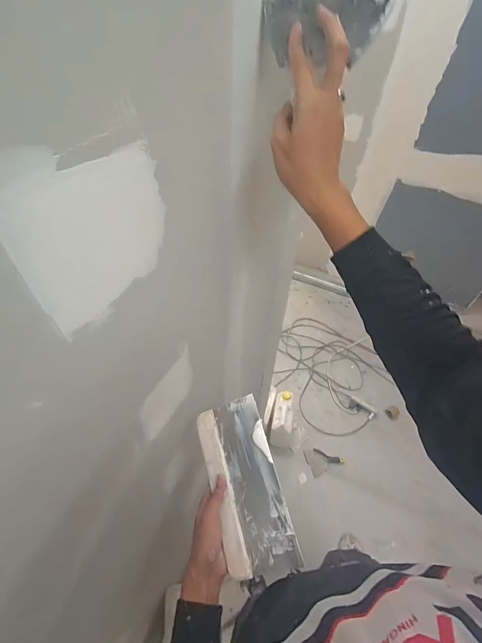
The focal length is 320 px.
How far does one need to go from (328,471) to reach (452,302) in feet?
4.579

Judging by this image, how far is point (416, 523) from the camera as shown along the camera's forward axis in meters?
1.402

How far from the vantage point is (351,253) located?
15.02 inches

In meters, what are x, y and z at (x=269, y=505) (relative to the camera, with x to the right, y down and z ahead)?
(0.042, 0.274, 0.474)

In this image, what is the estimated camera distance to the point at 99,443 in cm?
38.9

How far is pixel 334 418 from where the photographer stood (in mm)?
1716

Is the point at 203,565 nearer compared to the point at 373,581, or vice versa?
the point at 373,581

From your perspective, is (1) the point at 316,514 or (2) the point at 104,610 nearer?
(2) the point at 104,610

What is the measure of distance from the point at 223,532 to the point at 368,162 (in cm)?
192.0

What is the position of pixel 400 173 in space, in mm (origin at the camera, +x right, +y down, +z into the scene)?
(875, -811, 1740)

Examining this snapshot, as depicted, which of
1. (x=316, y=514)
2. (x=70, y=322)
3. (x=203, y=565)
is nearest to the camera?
(x=70, y=322)

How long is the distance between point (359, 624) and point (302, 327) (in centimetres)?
194.3

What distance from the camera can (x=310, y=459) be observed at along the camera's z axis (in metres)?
1.583

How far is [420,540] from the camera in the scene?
137.1cm

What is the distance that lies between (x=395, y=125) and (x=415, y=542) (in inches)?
76.79

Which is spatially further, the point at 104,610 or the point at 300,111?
the point at 104,610

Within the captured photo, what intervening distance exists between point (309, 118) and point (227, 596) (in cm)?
135.4

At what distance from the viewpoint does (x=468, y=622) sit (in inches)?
8.84

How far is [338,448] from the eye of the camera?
1.620 metres

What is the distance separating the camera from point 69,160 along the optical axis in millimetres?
210

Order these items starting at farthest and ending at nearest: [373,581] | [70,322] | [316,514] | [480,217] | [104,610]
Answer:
[480,217], [316,514], [104,610], [373,581], [70,322]

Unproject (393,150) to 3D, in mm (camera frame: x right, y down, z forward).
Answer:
(803, -902, 1678)

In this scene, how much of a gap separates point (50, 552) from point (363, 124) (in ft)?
6.569
